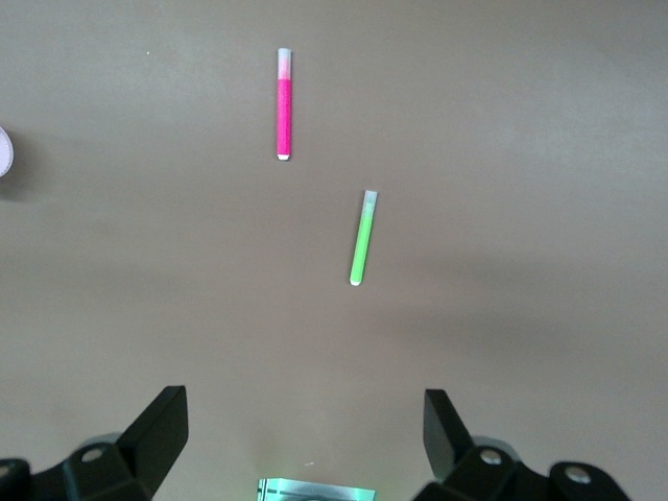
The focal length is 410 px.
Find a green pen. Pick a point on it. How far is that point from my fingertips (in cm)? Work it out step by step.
Where the fingertips would meet: at (310, 399), depth ≈ 16.4 cm
Green pen: at (370, 195), depth ≈ 54.0 cm
Forward = object depth - fingertip depth = 54.0 - 16.4 = 37.6 cm
Right of the fingertips ≈ 5.5 cm
Down from the fingertips ≈ -13.5 cm
Distance = √(forward² + right² + down²) = √(37.6² + 5.5² + (-13.5)²) = 40.3 cm
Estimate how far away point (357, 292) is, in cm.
58.0
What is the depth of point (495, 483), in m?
0.095
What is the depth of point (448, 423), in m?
0.122
